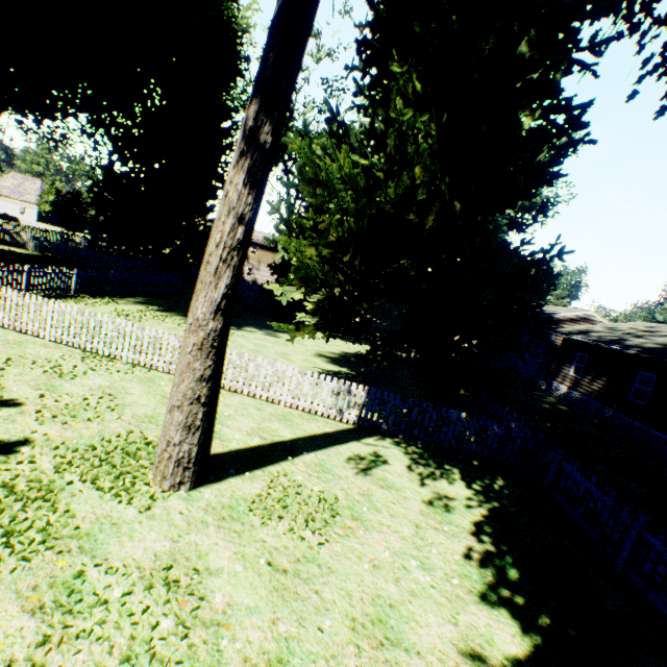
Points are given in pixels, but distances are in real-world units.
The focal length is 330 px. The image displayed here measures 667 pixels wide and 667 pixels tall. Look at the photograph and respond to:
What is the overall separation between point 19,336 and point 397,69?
45.8ft

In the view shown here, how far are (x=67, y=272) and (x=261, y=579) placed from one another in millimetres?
17881

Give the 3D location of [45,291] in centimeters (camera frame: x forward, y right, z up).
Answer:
(1535, -1326, 194)

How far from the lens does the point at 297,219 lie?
12359mm

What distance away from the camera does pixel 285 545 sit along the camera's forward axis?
5066mm

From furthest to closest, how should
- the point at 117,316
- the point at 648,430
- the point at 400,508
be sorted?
the point at 648,430 → the point at 117,316 → the point at 400,508

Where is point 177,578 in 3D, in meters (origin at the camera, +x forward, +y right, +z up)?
(4.08, -1.91, -3.00)

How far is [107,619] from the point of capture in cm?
354

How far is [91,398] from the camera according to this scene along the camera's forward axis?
7734 millimetres

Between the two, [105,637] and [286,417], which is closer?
[105,637]

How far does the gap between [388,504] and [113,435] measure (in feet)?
18.5

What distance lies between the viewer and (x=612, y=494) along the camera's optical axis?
275 inches

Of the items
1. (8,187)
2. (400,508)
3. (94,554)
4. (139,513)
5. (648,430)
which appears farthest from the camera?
(8,187)

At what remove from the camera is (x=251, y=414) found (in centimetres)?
906

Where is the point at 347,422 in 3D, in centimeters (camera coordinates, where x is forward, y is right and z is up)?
(1017, 43, -272)

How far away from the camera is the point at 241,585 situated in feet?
14.0

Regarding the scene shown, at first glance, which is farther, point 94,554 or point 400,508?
point 400,508

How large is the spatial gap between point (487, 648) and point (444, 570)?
3.74 ft

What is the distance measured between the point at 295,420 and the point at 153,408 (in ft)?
11.8

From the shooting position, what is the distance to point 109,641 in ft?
11.0

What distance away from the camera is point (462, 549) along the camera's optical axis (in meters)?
6.01

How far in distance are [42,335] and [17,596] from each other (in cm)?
917

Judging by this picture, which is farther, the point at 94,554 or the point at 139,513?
the point at 139,513
